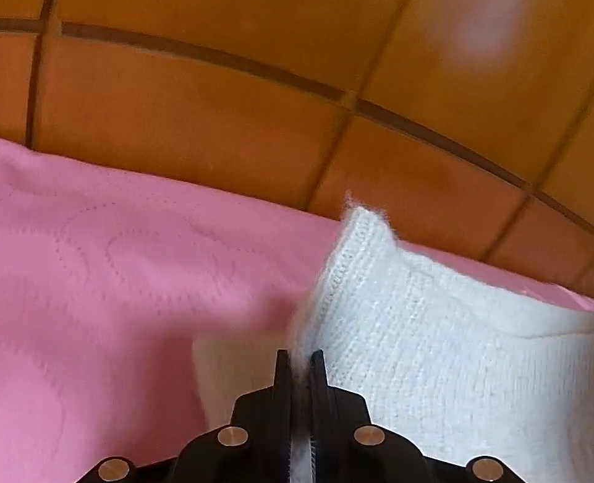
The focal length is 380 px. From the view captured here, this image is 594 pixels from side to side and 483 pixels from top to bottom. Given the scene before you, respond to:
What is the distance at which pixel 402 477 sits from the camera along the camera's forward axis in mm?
62

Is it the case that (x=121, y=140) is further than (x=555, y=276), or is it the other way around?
(x=555, y=276)

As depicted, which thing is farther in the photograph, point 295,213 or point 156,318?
point 295,213

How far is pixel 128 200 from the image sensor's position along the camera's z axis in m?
0.343

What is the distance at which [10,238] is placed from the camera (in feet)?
0.773

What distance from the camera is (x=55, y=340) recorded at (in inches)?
7.46

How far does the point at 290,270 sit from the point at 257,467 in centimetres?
27.9

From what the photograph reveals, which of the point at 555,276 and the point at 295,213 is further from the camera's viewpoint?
the point at 555,276

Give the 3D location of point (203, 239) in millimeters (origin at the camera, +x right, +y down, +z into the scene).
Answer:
(-85, -3, 337)

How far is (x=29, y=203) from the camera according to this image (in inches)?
10.92

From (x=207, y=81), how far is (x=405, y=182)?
287mm

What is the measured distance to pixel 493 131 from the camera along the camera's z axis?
1.548ft

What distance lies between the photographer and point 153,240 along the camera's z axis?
0.306 m

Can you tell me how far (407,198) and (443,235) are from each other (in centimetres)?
10.7

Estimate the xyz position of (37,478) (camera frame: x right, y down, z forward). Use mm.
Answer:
(-124, 109, 122)

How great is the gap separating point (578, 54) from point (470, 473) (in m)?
0.610

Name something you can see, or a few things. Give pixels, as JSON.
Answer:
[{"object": "knit", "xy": [455, 386]}]

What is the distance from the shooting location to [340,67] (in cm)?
39.2
